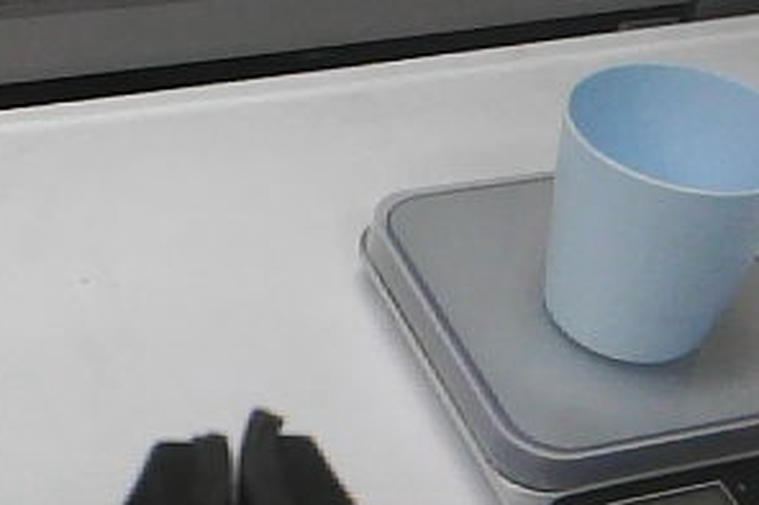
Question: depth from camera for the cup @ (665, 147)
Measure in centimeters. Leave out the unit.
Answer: 44.3

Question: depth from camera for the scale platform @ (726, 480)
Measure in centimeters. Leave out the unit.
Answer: 41.6

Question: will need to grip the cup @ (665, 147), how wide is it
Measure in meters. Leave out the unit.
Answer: 0.067

